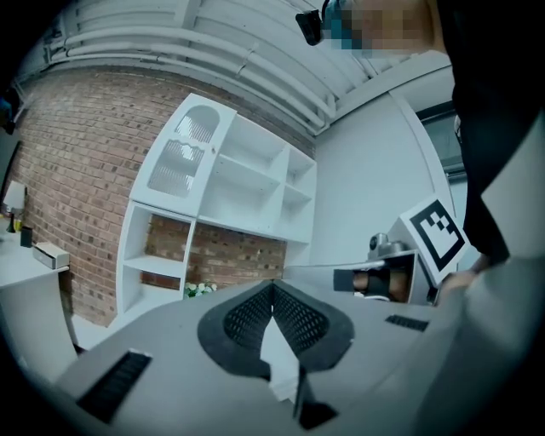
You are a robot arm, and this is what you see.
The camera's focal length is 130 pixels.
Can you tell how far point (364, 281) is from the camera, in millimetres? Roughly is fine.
87
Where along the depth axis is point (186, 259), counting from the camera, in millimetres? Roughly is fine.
461
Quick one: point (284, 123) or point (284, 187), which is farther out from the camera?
point (284, 123)
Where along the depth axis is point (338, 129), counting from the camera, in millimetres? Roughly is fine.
1212
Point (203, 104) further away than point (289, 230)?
Nope.
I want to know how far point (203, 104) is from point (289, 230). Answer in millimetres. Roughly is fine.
1025
